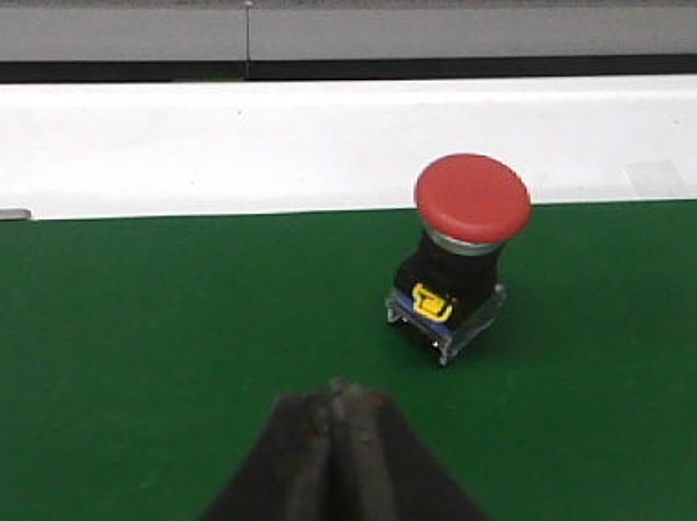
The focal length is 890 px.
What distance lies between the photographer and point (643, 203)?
399 millimetres

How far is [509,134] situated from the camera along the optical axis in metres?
0.524

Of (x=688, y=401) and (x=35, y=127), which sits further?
(x=35, y=127)

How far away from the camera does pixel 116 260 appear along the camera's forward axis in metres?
0.360

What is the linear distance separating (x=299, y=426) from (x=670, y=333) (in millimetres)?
284

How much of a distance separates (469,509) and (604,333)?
28.3cm

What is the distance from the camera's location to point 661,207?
39.9 centimetres

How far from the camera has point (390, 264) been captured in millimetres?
368

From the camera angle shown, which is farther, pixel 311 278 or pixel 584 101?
pixel 584 101

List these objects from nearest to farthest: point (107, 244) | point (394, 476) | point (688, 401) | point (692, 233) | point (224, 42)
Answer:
point (394, 476) → point (688, 401) → point (107, 244) → point (692, 233) → point (224, 42)

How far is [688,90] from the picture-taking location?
1.837 ft

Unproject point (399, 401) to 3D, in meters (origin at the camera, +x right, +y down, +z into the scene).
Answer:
(0.019, 0.051, 0.327)

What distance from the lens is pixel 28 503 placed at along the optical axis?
294 millimetres

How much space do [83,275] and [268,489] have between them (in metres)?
0.283

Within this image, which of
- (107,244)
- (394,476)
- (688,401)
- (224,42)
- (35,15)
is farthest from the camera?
(224,42)

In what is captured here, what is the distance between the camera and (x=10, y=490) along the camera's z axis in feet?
0.970

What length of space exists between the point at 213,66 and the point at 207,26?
3.2 cm

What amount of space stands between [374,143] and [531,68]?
12.4 centimetres

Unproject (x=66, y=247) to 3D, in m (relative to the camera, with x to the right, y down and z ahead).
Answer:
(-0.114, -0.005, 0.362)

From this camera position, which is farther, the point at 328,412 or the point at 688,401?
the point at 688,401

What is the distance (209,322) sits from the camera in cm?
34.4

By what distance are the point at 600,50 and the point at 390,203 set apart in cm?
18.3

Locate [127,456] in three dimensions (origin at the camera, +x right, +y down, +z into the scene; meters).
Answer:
(-0.076, 0.067, 0.307)
